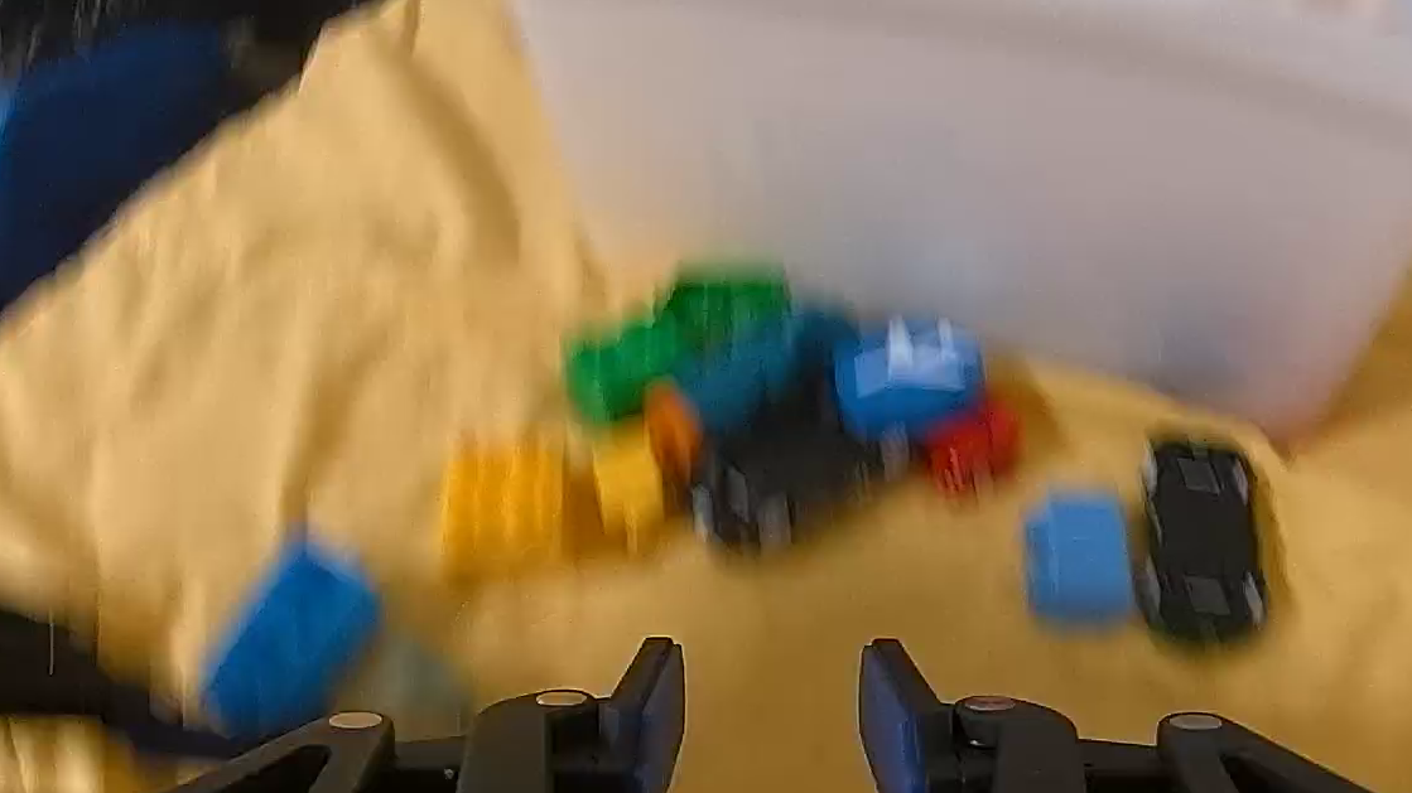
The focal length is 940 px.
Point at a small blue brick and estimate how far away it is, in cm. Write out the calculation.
Location: (1082, 560)
Opposite edges: (1023, 563), (1131, 558)
Span in pixels = √((1131 - 1023)² + (563 - 558)²) = 108 px
True span ≈ 2.5 cm
Distance from the camera = focal length · true span / span in pixels = 940 · 2.5 / 108 = 21.8 cm
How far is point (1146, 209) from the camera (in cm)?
20.2
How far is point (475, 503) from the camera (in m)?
0.220
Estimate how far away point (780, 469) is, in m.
0.231
